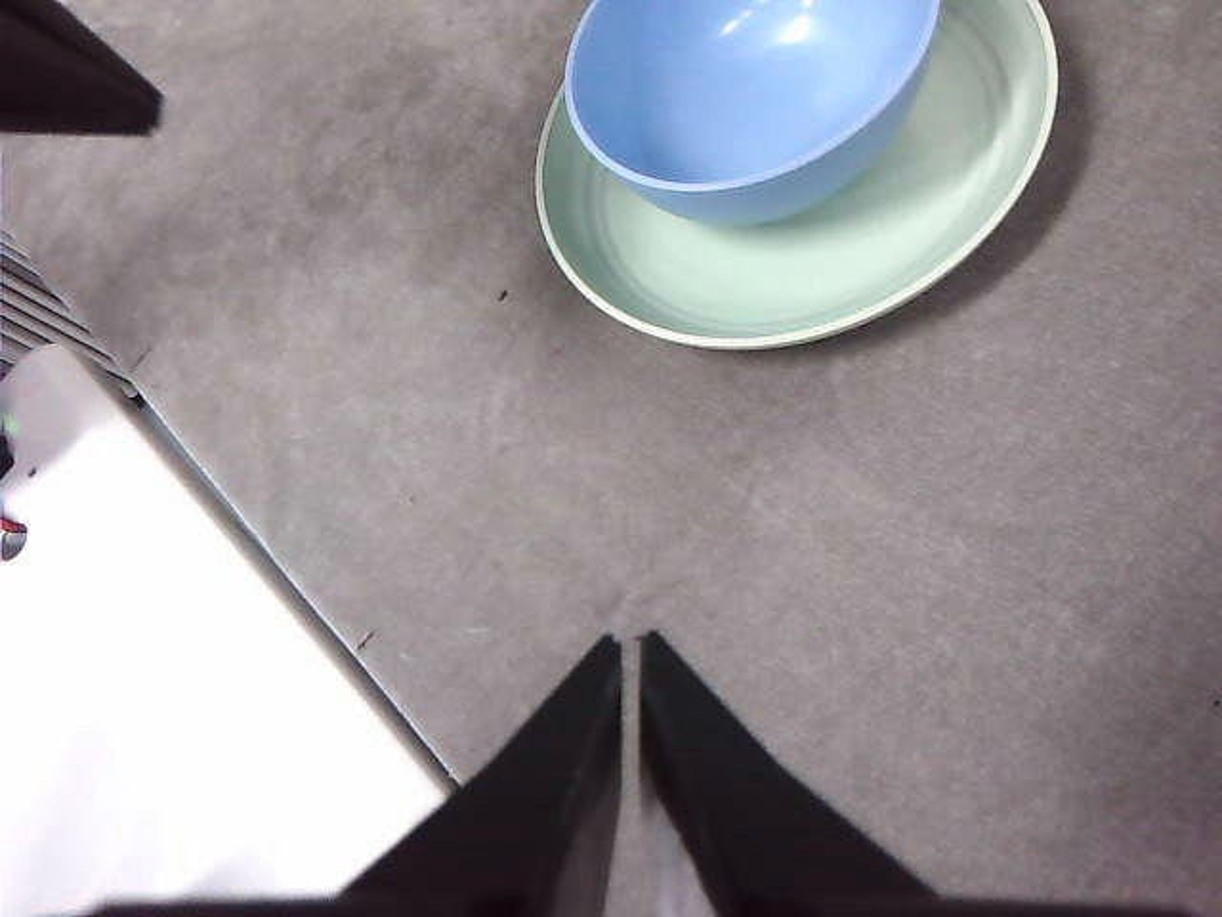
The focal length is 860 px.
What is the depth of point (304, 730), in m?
0.332
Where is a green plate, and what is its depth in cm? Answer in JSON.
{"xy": [812, 276], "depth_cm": 32.4}
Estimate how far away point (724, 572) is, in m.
0.300
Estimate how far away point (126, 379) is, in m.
0.446
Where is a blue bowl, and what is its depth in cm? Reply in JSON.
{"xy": [736, 109], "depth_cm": 35.8}
